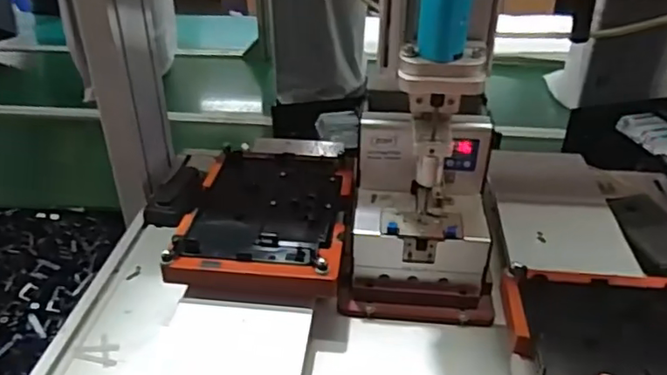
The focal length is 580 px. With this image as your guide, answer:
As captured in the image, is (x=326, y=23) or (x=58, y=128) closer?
(x=326, y=23)

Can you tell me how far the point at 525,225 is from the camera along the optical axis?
0.612m

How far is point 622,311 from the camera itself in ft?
1.524

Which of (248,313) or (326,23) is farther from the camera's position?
(326,23)

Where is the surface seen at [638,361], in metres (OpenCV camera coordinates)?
(0.221, 0.127, 0.425)

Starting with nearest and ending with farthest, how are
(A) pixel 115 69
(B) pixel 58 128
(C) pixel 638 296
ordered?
(C) pixel 638 296 → (A) pixel 115 69 → (B) pixel 58 128

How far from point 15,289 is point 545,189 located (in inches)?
25.72

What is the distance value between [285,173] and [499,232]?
0.774 ft

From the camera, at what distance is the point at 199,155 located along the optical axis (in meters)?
0.807

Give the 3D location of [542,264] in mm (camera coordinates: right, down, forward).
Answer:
(202, 76, 571)

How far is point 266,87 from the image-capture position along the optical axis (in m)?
1.623

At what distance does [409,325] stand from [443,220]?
0.102m

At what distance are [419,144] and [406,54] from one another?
77 mm

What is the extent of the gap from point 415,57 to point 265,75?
1.231 meters

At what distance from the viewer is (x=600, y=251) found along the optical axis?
582 mm

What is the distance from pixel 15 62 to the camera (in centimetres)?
176.0

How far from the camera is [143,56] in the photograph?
0.671 metres

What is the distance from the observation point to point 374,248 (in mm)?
526

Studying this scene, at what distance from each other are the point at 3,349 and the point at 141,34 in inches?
15.73

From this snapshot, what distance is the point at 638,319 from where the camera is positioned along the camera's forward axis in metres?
0.459

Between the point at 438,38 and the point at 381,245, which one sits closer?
the point at 438,38

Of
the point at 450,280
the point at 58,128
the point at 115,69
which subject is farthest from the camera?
the point at 58,128

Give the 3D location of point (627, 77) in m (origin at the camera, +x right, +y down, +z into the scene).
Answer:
(0.605, -0.226, 1.242)
